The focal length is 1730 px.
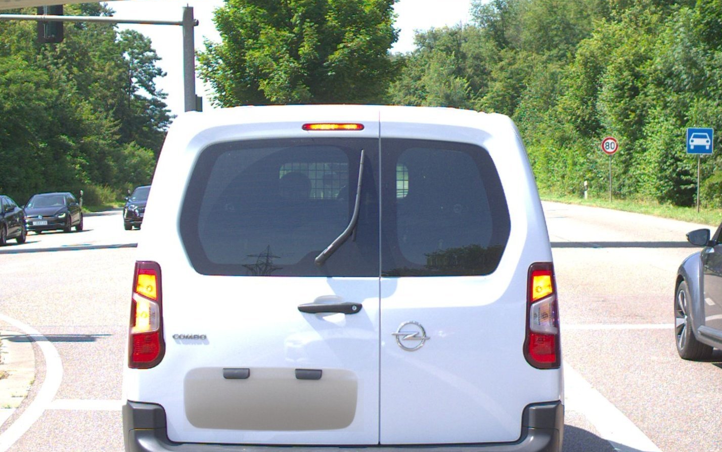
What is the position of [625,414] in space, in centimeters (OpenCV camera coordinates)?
(171, 121, 1119)

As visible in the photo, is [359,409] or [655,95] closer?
[359,409]

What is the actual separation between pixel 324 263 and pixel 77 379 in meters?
6.81

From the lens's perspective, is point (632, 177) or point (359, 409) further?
point (632, 177)

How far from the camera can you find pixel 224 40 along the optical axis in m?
48.3

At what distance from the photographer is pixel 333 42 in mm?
48894

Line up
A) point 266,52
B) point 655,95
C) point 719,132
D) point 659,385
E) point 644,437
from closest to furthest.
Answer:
point 644,437 → point 659,385 → point 266,52 → point 719,132 → point 655,95

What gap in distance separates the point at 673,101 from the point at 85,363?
56945 millimetres

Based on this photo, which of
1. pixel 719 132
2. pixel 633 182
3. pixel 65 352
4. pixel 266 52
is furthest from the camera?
pixel 633 182

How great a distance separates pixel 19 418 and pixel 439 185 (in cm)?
509

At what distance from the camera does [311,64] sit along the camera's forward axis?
48.2 meters

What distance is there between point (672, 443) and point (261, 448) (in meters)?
4.07

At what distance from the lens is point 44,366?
46.1 feet

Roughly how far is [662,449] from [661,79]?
203ft

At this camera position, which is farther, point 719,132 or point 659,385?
point 719,132

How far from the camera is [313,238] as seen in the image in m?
6.65

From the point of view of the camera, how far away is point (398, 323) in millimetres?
6613

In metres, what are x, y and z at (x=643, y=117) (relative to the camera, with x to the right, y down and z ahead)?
(11.57, -4.41, 70.59)

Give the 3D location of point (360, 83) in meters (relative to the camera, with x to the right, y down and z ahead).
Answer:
(-0.02, -4.04, 49.57)

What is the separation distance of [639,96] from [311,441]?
65827 millimetres

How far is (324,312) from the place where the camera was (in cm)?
660

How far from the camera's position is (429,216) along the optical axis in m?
6.89

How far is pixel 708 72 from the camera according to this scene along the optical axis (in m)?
58.1
